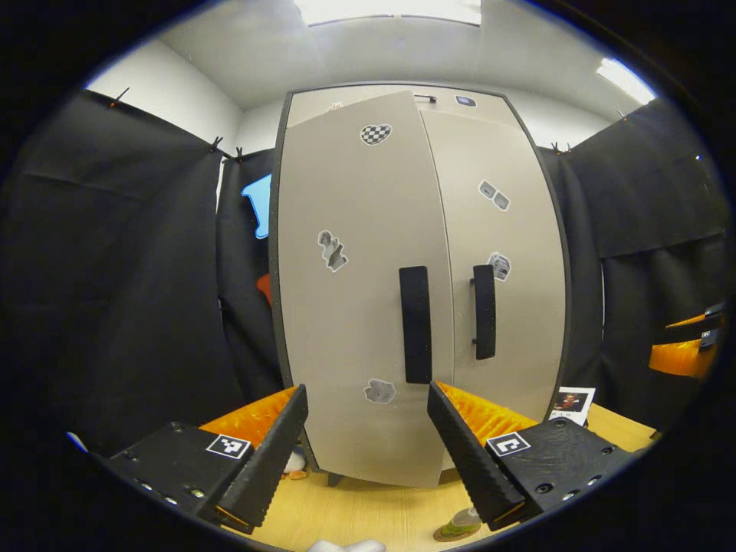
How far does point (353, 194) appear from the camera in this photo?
34.1cm

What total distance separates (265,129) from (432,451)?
2002 millimetres

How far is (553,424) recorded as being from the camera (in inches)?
2.46

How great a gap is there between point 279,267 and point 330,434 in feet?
1.120

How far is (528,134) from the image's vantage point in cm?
34.5

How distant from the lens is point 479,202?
1.033 ft

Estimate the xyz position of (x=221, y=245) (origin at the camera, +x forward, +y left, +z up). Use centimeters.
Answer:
(94.9, 64.5, 15.4)

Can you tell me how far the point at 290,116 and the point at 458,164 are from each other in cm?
34.3

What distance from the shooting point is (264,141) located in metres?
1.330

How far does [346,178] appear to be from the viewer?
1.125 feet

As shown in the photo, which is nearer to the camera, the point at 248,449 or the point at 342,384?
the point at 248,449

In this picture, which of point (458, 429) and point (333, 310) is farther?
point (333, 310)

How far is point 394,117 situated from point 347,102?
14.8cm

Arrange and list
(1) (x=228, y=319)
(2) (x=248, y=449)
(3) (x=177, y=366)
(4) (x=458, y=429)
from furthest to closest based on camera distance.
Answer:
(1) (x=228, y=319)
(3) (x=177, y=366)
(4) (x=458, y=429)
(2) (x=248, y=449)

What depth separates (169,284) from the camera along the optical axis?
66.0cm

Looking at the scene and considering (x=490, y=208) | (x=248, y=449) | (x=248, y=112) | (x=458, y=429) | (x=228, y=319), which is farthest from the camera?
(x=248, y=112)

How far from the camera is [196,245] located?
805mm

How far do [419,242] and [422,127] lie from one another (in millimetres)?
210

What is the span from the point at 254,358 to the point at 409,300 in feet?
3.169

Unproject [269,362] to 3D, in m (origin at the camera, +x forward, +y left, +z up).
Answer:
(1.000, 0.448, -0.440)

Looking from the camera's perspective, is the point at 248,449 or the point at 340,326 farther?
the point at 340,326

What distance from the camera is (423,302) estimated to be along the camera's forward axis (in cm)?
30.8

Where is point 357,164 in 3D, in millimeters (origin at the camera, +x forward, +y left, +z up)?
(338, 16, 190)
